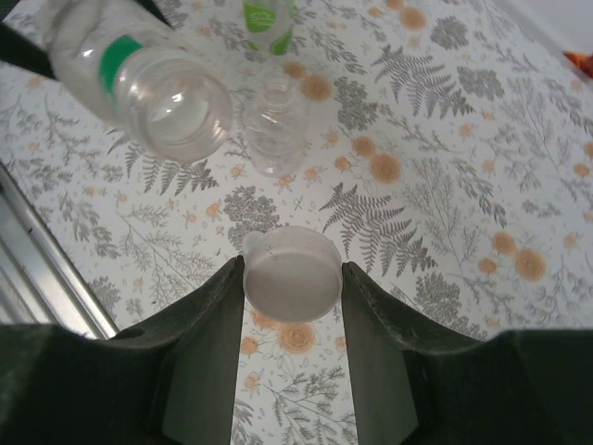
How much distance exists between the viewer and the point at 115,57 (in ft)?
0.476

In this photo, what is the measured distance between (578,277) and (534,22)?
403mm

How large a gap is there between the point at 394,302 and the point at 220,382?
2.07 inches

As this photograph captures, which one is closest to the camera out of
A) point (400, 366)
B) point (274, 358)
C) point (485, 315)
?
point (400, 366)

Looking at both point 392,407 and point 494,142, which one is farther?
point 494,142

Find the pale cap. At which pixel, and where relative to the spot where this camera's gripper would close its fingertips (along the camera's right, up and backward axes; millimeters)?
(292,271), offset (0, 1, 14)

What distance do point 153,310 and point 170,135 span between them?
1.094 ft

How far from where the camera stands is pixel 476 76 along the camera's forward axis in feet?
1.720

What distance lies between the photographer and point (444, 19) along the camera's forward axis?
548 mm

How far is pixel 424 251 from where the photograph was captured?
1.475 feet

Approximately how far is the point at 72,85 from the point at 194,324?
6.02 inches

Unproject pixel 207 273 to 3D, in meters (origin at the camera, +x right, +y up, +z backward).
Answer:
(-0.107, -0.061, -0.427)

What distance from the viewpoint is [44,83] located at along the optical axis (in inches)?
18.89

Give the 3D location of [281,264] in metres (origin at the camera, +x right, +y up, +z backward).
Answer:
(-0.006, -0.016, -0.134)

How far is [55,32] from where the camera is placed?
174mm

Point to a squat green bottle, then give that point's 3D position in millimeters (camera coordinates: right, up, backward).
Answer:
(269, 17), at (-34, 238, -423)

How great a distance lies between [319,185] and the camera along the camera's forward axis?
0.464 m

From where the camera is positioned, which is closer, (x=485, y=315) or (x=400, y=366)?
(x=400, y=366)

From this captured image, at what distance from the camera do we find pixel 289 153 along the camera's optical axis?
0.427 metres
